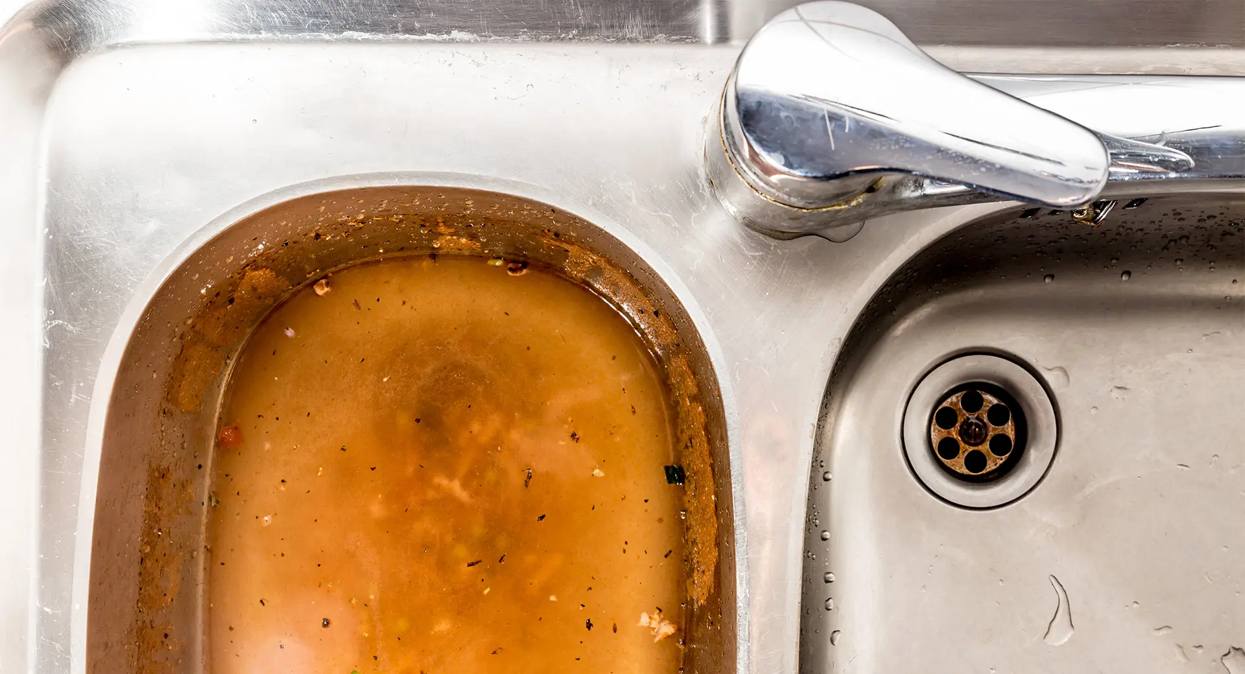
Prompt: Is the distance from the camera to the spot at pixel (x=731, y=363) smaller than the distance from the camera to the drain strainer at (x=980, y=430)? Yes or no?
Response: yes

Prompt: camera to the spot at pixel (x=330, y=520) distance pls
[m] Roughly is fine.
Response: 0.45 m

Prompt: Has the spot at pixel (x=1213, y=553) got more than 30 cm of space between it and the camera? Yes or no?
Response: yes

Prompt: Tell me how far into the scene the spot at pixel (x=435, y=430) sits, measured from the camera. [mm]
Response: 456 mm

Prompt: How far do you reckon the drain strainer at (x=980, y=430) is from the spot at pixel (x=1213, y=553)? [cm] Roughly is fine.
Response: 12 cm

